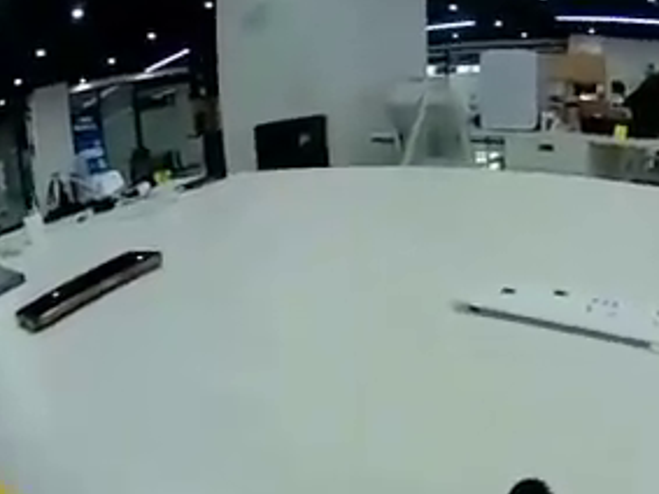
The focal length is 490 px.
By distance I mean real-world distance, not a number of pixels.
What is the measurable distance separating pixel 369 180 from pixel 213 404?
2.174ft

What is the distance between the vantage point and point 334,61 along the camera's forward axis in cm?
268.7

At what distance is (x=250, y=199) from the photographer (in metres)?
0.854

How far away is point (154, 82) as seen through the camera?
5.465 meters

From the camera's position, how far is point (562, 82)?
238.2cm

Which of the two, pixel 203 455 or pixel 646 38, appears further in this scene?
pixel 646 38

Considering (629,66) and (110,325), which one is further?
(629,66)

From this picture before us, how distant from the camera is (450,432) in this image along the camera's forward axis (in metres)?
0.189

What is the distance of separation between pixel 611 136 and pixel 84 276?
2192mm

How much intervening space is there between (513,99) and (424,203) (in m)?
1.803

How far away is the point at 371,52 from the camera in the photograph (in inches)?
113.17

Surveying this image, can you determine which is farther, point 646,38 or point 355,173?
point 646,38

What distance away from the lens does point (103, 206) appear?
1164 mm

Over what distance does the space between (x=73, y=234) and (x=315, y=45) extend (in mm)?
2100

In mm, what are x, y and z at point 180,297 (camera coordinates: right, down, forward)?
(-131, 38, 413)

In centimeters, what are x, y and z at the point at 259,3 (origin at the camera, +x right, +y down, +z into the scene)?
(-52.7, -153.4, 281.6)

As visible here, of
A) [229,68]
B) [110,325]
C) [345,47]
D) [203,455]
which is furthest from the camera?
[229,68]

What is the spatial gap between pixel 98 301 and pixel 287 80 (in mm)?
2588

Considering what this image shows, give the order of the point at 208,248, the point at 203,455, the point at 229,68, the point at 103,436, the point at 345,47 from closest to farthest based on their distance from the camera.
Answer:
the point at 203,455 → the point at 103,436 → the point at 208,248 → the point at 345,47 → the point at 229,68

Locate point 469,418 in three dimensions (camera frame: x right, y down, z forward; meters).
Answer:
(0.059, 0.074, 0.196)

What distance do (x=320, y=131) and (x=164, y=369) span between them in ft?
8.193

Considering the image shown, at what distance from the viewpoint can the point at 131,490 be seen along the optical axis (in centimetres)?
18.5

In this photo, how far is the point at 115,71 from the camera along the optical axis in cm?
561.5
